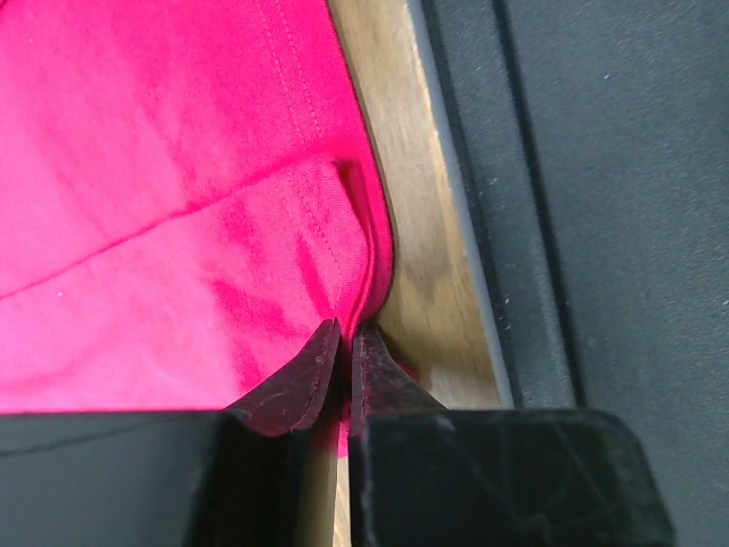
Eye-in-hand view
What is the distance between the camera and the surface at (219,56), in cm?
14.6
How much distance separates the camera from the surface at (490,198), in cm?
12.5
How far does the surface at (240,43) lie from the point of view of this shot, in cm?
14.2
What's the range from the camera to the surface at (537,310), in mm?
127
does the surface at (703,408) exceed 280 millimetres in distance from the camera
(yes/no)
No.
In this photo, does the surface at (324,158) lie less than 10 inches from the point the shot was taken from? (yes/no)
Yes.
